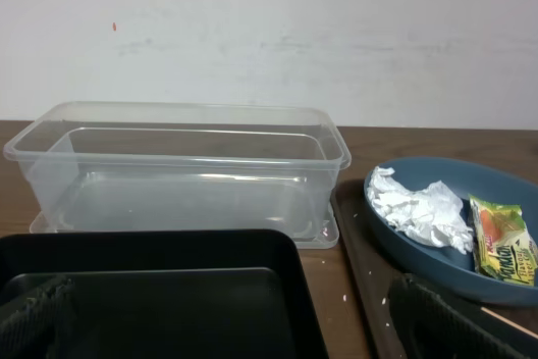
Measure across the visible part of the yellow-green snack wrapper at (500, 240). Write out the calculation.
Physical size: about 5.4 cm
Edges: (477, 242), (531, 238)
Size in pixels = sqrt((531 - 477)^2 + (242 - 238)^2) = 54 px
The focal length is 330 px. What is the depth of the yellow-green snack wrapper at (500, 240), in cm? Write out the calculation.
Depth = focal length * physical size / size in pixels = 330 * 5.4 / 54 = 33.0 cm
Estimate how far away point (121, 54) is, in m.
0.552
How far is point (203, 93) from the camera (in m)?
0.586
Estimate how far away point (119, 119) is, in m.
0.409
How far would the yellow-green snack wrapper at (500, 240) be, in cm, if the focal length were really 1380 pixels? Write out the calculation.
Depth = focal length * physical size / size in pixels = 1380 * 5.4 / 54 = 138.0 cm
